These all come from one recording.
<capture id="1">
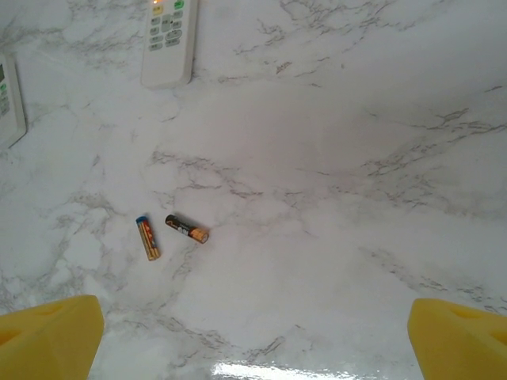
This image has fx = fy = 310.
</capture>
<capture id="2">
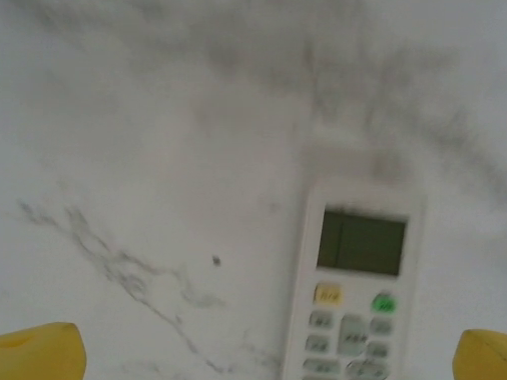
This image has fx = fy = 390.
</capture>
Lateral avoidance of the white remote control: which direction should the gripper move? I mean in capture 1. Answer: right
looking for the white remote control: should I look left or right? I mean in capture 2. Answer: right
